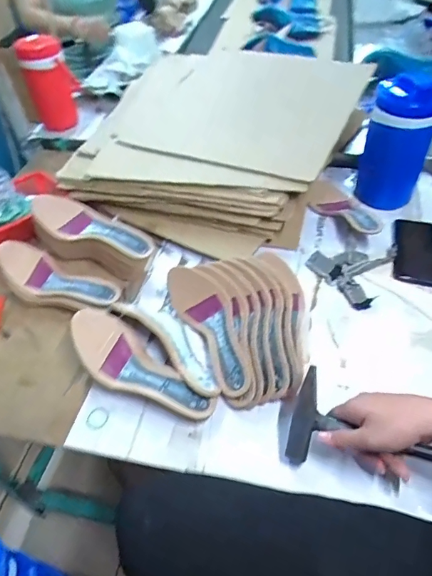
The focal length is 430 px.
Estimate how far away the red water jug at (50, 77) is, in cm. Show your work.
Edge pixels: (33, 34), (69, 129)
Physical size ≈ 27.5 cm
Size in the image = √((69 - 33)² + (129 - 34)²) = 102 px
Distance from the camera = focal length × physical size / size in the image = 430 × 27.5 / 102 = 115.9 cm
